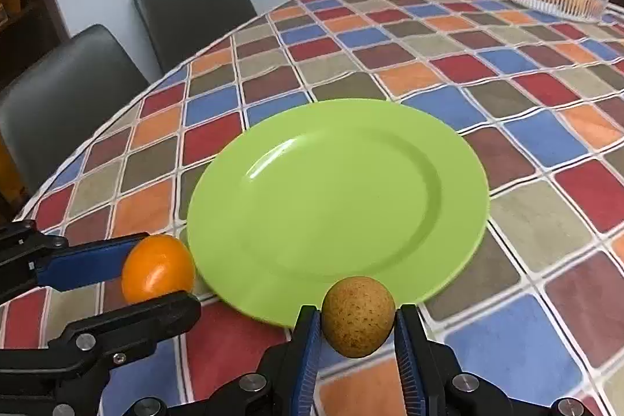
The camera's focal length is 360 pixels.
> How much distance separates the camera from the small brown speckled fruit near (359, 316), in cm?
about 11.2 centimetres
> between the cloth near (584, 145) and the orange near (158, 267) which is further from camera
the cloth
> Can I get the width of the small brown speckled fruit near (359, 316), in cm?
about 2.7 centimetres
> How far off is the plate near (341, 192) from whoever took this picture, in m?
about 0.266 metres
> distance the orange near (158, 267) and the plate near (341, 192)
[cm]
about 16.4 centimetres
